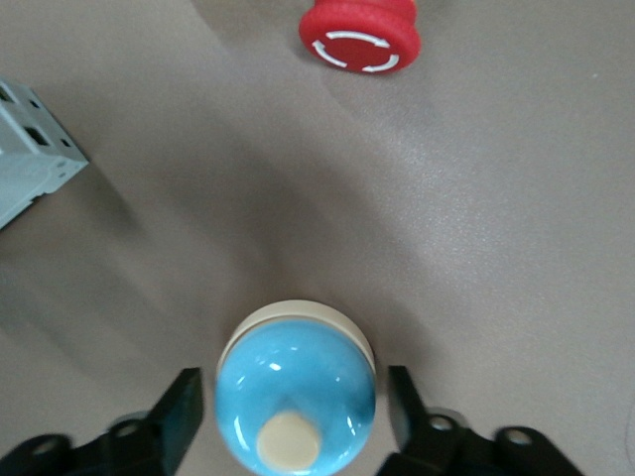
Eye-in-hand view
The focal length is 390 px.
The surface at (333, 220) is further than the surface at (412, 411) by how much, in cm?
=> 2.8
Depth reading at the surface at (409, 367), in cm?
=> 15.6
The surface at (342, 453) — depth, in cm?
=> 12.5
